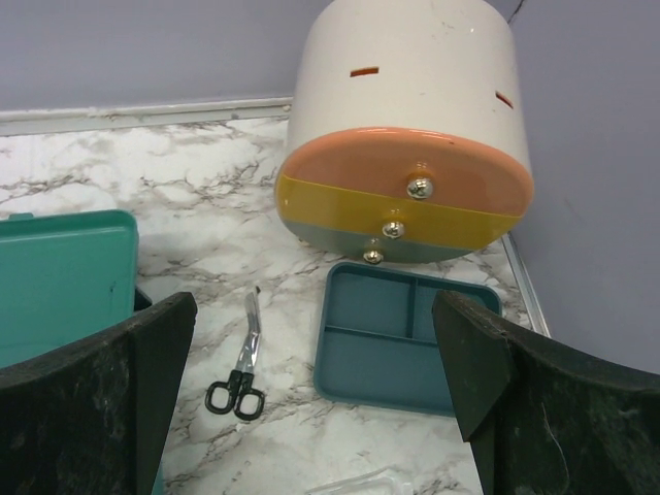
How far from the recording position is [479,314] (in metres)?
0.11

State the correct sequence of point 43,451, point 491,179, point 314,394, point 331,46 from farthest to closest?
point 314,394 > point 331,46 > point 491,179 > point 43,451

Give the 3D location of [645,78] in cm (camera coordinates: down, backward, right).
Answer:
(-16.5, -38.8, 30.3)

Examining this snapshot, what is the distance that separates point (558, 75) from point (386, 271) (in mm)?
316

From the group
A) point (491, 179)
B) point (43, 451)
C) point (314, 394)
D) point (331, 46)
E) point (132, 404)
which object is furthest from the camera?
point (314, 394)

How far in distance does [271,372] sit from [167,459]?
134 mm

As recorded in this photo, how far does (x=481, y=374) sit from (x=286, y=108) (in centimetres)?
54.7

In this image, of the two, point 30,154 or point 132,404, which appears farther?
point 30,154

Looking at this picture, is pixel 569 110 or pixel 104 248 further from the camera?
pixel 569 110

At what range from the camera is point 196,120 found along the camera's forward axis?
55.7cm

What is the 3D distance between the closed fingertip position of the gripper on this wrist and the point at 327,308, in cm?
34.0

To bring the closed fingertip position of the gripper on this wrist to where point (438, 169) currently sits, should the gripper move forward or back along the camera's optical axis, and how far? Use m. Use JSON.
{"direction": "forward", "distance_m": 0.160}

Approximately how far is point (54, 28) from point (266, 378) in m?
0.45

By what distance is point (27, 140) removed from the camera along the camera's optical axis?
1.672 ft

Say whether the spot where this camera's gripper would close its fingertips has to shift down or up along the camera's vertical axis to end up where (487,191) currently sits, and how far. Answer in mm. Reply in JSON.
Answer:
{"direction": "up", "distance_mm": 65}

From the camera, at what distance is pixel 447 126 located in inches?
11.26

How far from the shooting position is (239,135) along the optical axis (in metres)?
0.56

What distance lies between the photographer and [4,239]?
39.4 cm

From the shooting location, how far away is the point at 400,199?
1.151 ft

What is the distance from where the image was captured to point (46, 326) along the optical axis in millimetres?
359

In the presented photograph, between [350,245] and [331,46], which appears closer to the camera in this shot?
[331,46]

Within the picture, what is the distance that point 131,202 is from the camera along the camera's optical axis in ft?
1.64

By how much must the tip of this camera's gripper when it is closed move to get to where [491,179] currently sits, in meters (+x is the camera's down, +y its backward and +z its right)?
(-0.072, -0.166, 0.131)

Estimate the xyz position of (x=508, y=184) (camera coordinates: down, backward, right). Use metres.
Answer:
(-0.052, -0.320, 0.140)

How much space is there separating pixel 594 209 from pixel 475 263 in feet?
0.49

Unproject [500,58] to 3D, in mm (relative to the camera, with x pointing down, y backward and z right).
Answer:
(-163, -342, 144)

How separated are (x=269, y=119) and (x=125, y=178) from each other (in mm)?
208
